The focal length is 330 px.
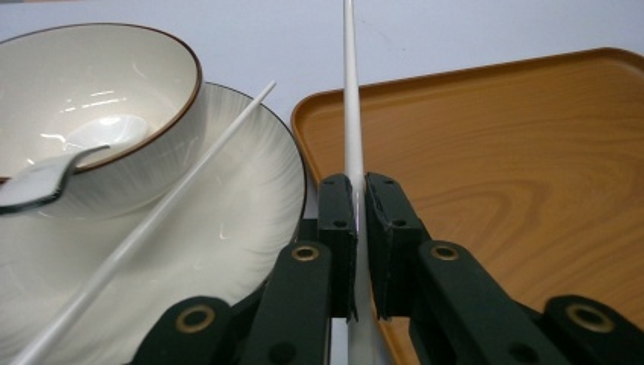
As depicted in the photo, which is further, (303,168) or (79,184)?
(303,168)

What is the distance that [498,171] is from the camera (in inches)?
9.18

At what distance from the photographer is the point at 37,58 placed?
0.564ft

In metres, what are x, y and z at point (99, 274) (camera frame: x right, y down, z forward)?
(-0.111, 0.046, 0.163)

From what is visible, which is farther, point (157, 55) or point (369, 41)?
point (369, 41)

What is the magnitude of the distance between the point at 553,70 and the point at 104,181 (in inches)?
15.31

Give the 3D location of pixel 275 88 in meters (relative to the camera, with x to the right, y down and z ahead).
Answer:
(-0.039, -0.078, 0.274)

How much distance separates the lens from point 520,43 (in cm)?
35.9

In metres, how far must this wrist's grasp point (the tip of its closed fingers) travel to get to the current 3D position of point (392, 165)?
0.123

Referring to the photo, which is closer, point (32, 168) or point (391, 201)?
point (391, 201)

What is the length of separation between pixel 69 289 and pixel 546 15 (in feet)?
1.779

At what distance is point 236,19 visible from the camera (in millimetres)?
341

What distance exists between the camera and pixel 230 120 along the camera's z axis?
0.223m

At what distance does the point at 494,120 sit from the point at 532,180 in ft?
0.203

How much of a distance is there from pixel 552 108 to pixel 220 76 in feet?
0.942

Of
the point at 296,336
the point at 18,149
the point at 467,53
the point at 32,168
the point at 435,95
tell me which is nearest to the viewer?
the point at 296,336

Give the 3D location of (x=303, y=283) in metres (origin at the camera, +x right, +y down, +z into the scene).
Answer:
(-0.004, 0.019, 0.061)

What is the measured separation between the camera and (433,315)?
68mm

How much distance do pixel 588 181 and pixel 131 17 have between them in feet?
1.393

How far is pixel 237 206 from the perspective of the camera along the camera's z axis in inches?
7.59

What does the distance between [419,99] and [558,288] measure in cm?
16.8

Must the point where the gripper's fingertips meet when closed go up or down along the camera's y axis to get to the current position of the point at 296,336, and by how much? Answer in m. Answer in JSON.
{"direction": "down", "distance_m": 0.016}

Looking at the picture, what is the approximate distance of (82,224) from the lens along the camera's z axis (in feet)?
0.585

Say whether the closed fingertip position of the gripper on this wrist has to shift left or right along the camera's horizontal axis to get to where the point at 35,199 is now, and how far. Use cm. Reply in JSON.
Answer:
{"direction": "left", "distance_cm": 9.0}

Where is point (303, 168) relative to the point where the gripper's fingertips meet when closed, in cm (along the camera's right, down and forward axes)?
(-2.0, -1.6, 6.9)

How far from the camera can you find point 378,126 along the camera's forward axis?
25.1cm

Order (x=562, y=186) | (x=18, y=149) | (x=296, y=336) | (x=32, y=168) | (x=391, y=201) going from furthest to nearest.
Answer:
(x=562, y=186) > (x=18, y=149) > (x=32, y=168) > (x=391, y=201) > (x=296, y=336)
